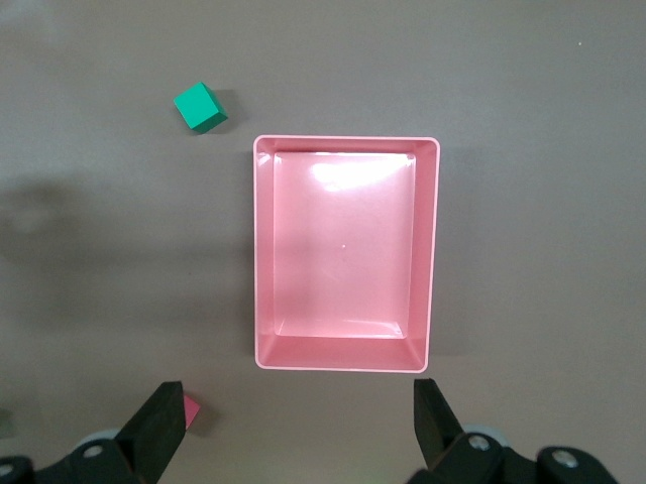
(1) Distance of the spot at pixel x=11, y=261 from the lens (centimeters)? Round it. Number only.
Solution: 64
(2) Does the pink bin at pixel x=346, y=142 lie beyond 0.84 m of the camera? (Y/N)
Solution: N.
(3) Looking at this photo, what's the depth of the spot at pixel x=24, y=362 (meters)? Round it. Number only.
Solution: 0.67
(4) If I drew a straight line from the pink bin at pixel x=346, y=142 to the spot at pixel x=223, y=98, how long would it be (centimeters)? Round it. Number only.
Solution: 21
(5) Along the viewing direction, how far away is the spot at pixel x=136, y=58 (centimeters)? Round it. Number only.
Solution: 59
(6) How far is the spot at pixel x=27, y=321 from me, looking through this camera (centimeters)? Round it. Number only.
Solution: 66
